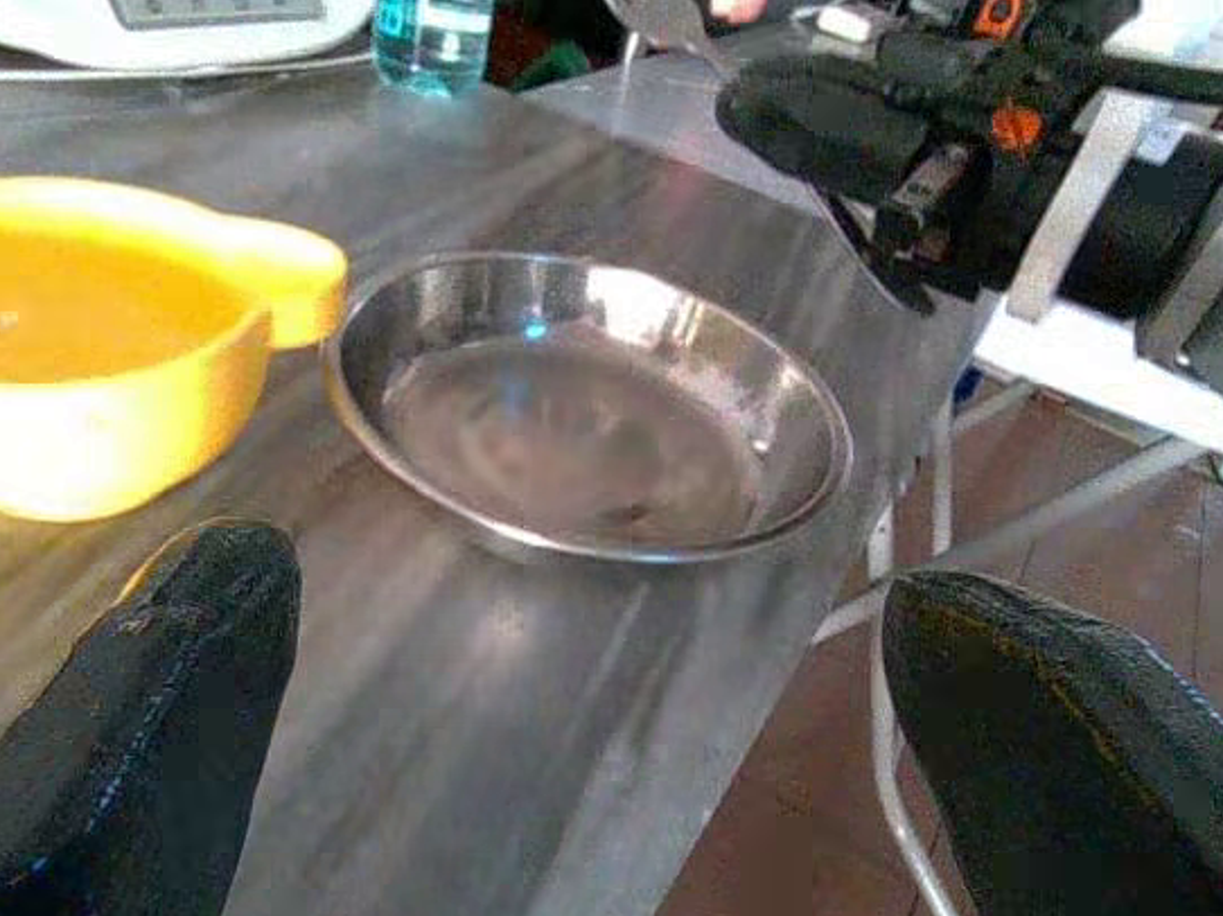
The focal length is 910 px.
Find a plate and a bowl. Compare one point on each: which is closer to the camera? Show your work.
Plate: at (752, 359), depth ≈ 32.4 cm
Bowl: at (28, 326), depth ≈ 25.0 cm
Depths: 25.0 < 32.4
Closer to the camera: bowl
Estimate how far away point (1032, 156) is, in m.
0.233
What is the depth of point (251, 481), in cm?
26.0
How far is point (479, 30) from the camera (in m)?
0.557
